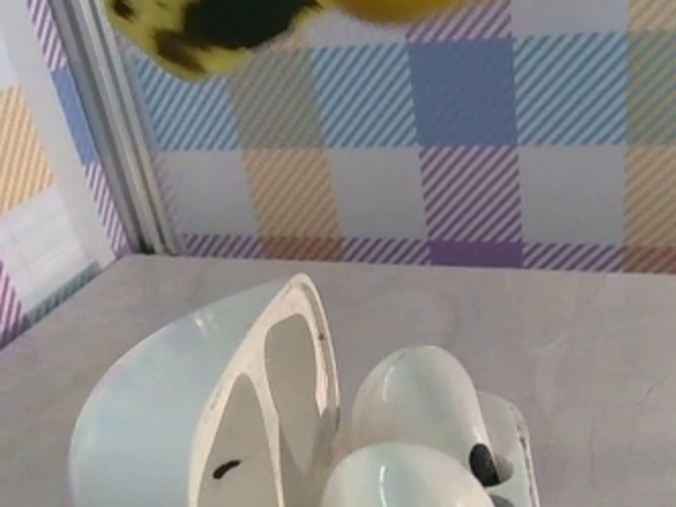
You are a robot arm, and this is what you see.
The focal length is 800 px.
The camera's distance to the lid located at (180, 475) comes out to 5.2 centimetres.
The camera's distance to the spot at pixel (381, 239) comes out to 76.1 centimetres.
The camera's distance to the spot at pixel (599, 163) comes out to 64.7 centimetres.
